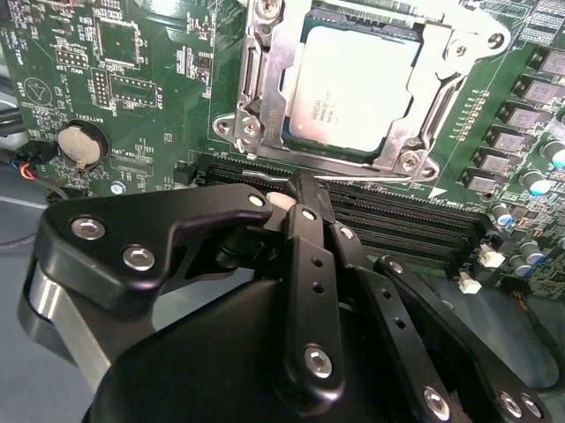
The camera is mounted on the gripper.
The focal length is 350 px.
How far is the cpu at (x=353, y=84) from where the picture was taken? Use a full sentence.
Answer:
The depth of the cpu at (x=353, y=84) is 0.132 meters.
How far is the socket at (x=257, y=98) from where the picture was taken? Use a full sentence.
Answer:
The depth of the socket at (x=257, y=98) is 0.141 meters.
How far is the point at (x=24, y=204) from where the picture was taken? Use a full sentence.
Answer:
The depth of the point at (x=24, y=204) is 0.186 meters.
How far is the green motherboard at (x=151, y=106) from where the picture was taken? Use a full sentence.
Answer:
The depth of the green motherboard at (x=151, y=106) is 0.154 meters.
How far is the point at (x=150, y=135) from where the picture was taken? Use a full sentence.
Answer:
The depth of the point at (x=150, y=135) is 0.163 meters.
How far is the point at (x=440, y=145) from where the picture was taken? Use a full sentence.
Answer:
The depth of the point at (x=440, y=145) is 0.151 meters.
